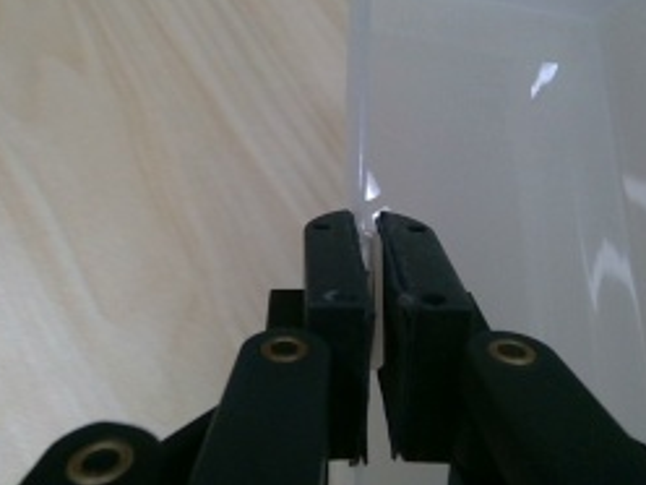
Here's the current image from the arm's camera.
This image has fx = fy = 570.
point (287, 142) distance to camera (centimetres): 18
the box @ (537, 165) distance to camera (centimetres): 12
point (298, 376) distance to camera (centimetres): 5
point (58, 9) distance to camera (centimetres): 19
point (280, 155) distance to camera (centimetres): 18
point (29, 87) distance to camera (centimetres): 18
